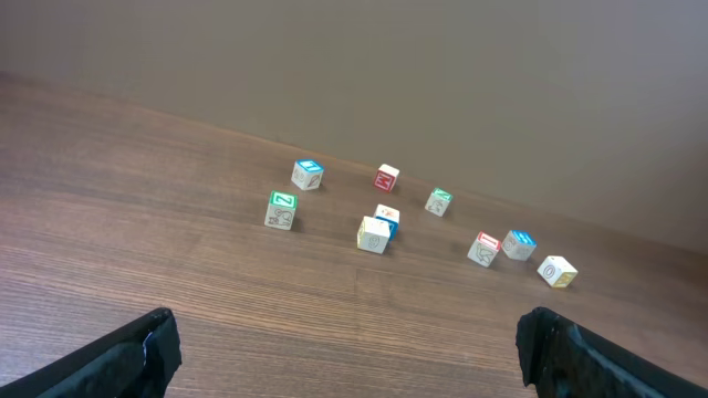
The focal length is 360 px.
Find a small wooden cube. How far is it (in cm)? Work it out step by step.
Position in the image: (283, 200)
Endpoints: (277, 228), (285, 194)
Apparent size = sqrt((285 - 277)^2 + (228 - 194)^2) = 35 px
Physical size: about 4.0 cm
Depth = focal length * physical size / apparent size = 360 * 4.0 / 35 = 41.1 cm
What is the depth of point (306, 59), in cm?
54.1
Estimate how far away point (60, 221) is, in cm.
31.9
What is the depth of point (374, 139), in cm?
61.2
